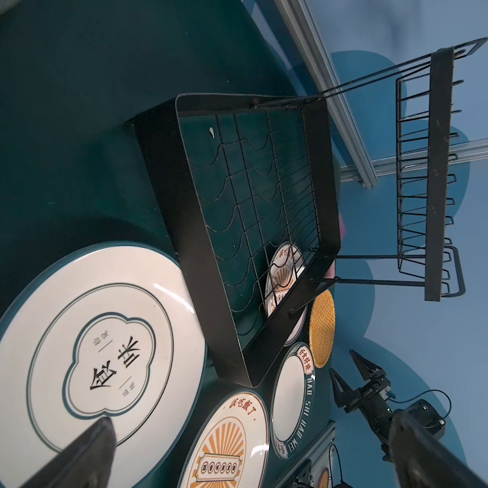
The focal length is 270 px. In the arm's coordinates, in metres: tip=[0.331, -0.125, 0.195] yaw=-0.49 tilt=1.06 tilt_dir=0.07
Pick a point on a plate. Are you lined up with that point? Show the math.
Plate: pixel (94, 349)
Spot straight below the gripper: (37, 353)
Error right in the picture ~ 0.041 m
Error up in the picture ~ -0.007 m
Picture right, in the arm's axes = (cos(yaw), sin(yaw)) = (cos(-0.49), sin(-0.49)) = (0.882, -0.471)
Picture up, in the arm's axes = (-sin(yaw), cos(yaw)) = (0.471, 0.882)
Move = error right * picture right + error up * picture up = 0.041 * (0.882, -0.471) + (-0.007) * (0.471, 0.882) = (0.033, -0.025) m
New position = tip + move = (0.331, -0.125) + (0.033, -0.025) = (0.364, -0.150) m
Distance to move = sqrt(0.033**2 + (-0.025)**2) = 0.041 m
Lined up (within 0.02 m)? 0.041 >= 0.02, so no
